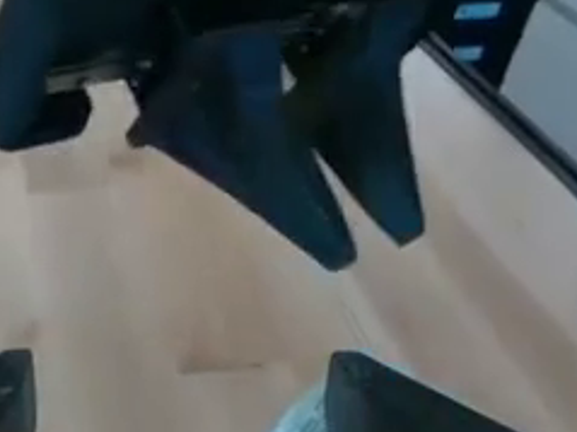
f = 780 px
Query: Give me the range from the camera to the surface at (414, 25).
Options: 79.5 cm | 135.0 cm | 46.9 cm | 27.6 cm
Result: 27.6 cm
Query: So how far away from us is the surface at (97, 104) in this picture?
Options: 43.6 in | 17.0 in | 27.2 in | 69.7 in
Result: 17.0 in
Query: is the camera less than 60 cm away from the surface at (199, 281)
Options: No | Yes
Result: Yes
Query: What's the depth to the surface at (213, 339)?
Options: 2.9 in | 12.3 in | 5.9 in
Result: 12.3 in
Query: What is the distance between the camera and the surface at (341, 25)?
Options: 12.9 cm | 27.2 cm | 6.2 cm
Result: 27.2 cm
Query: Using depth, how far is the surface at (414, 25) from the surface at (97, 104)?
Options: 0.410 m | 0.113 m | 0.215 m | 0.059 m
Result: 0.215 m
